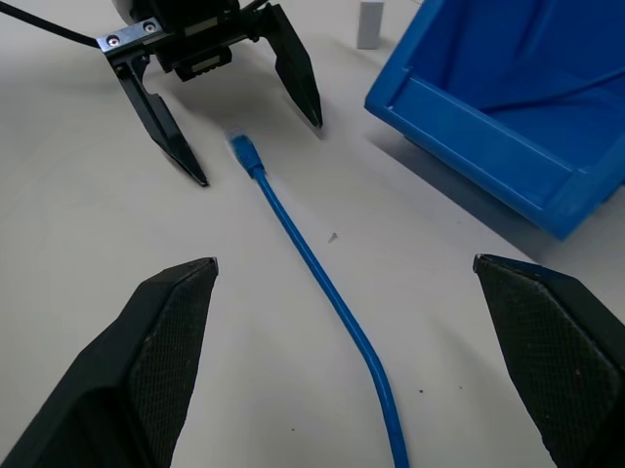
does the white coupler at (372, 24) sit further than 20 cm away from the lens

Yes

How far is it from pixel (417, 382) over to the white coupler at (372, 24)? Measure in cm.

About 25.0 cm

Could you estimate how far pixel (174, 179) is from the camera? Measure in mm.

About 217 mm

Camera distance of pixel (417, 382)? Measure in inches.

About 5.9 in

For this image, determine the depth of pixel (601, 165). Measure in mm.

About 161 mm

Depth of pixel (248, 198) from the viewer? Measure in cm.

About 21.1 cm

